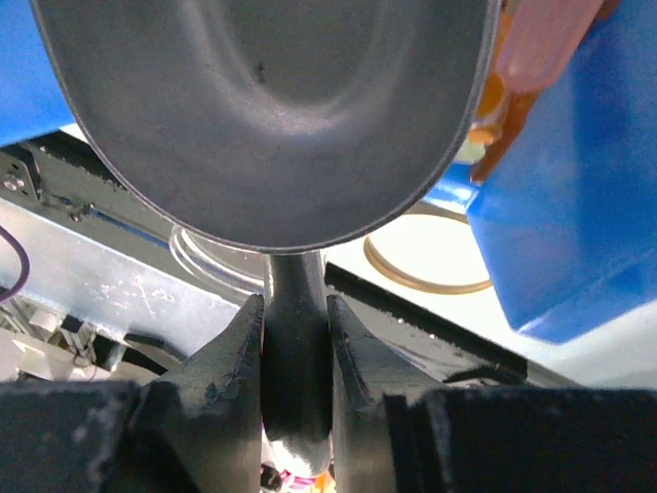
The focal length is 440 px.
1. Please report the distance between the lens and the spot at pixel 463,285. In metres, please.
Roughly 0.294 m.
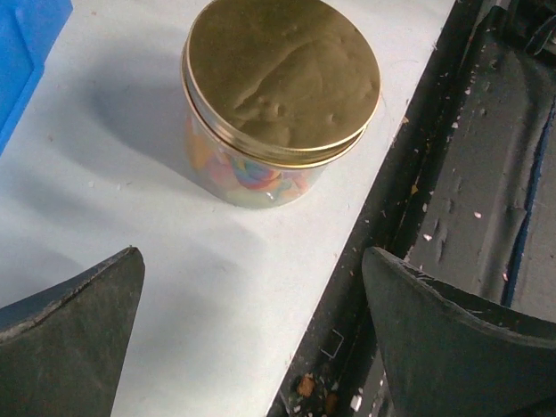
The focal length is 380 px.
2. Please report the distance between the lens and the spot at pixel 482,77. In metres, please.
Roughly 0.275 m.
